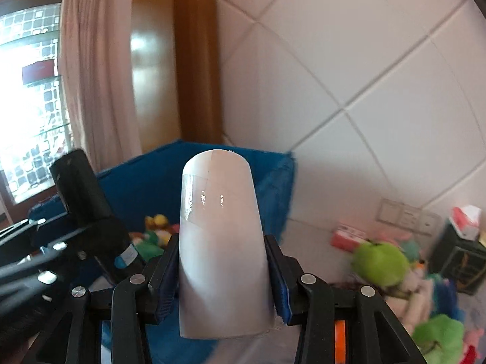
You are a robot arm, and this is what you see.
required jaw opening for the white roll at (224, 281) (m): 0.041
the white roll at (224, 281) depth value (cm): 8.0
